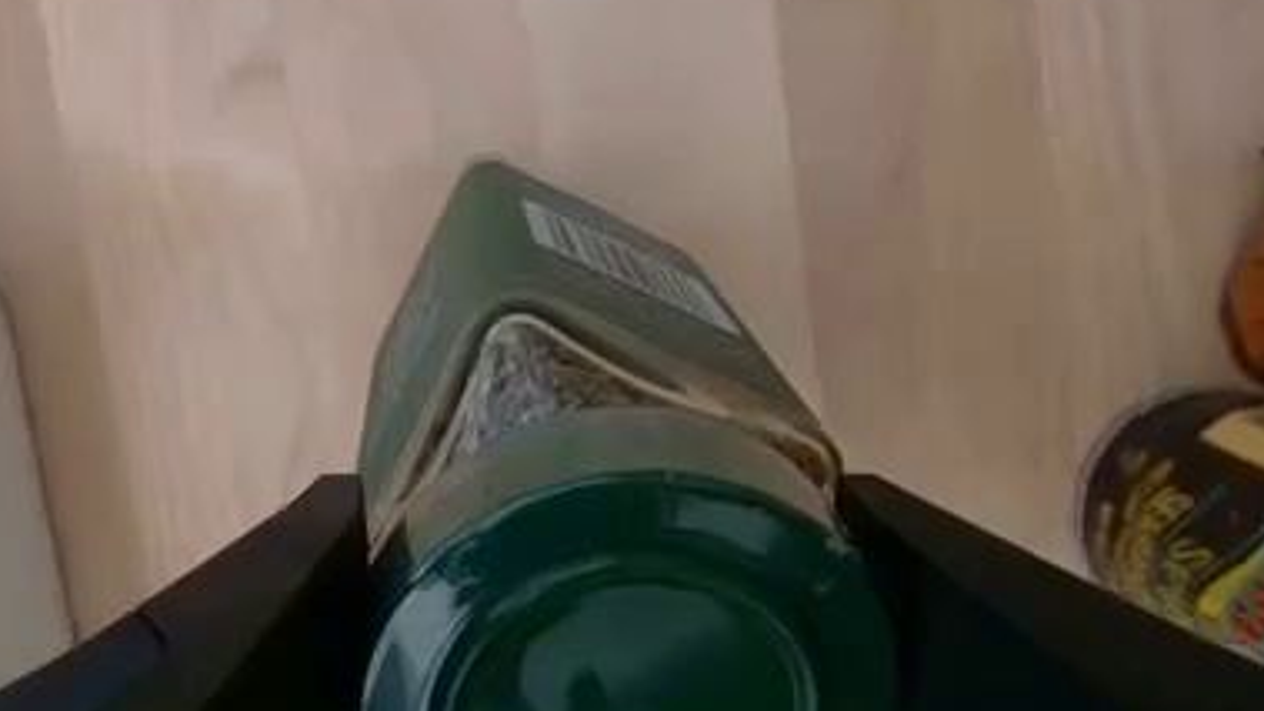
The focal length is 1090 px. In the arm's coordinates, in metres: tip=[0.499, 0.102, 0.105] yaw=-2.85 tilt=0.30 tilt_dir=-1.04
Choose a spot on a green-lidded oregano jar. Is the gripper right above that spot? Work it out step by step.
Green-lidded oregano jar: at (618, 585)
Going straight down, the gripper lands at: (608, 537)
Gap right in the picture ≈ 0.000 m
Gap up in the picture ≈ 0.002 m
Picture right, in the arm's axes = (cos(yaw), sin(yaw)) = (cos(-2.85), sin(-2.85)) = (-0.958, -0.287)
Picture up, in the arm's axes = (-sin(yaw), cos(yaw)) = (0.287, -0.958)
Move = gap right × picture right + gap up × picture up = 0.000 × (-0.958, -0.287) + 0.002 × (0.287, -0.958) = (0.001, -0.002) m
Goal = tip + move = (0.499, 0.102) + (0.001, -0.002) = (0.500, 0.100) m
Length of the move = √(0.001² + (-0.002)²) = 0.002 m
Lined up (within 0.02 m)? 0.002 < 0.02, so yes
